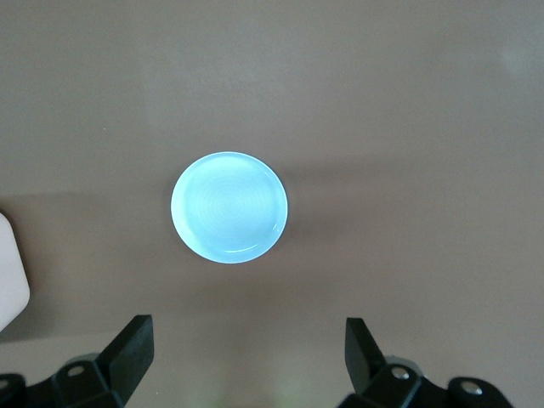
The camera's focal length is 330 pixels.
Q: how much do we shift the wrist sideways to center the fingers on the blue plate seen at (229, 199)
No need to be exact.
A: 57 mm left
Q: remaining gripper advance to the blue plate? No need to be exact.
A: approx. 378 mm
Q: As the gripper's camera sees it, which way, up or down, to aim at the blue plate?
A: up
